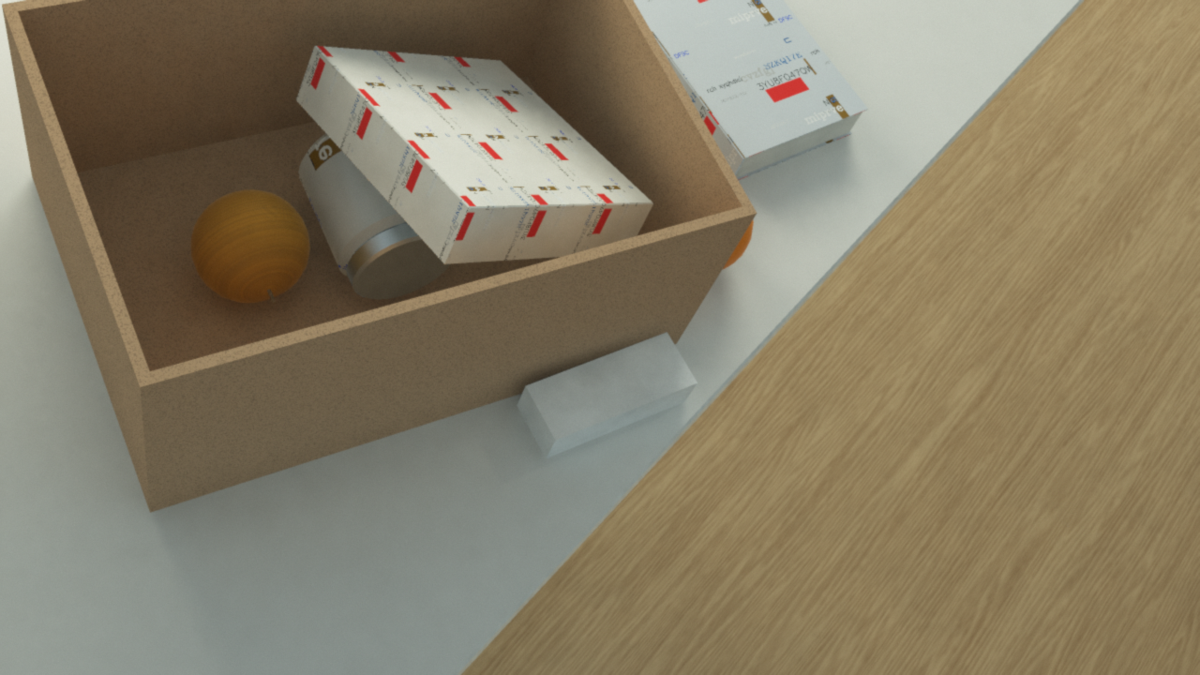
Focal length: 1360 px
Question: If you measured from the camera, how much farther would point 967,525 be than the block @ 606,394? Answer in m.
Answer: 0.884 m

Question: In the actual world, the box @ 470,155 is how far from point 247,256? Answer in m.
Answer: 0.157 m

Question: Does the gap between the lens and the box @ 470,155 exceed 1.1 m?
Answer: no

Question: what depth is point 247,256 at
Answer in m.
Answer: 0.860 m

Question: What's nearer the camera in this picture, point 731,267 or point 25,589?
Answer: point 25,589

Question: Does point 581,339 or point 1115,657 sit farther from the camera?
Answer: point 1115,657

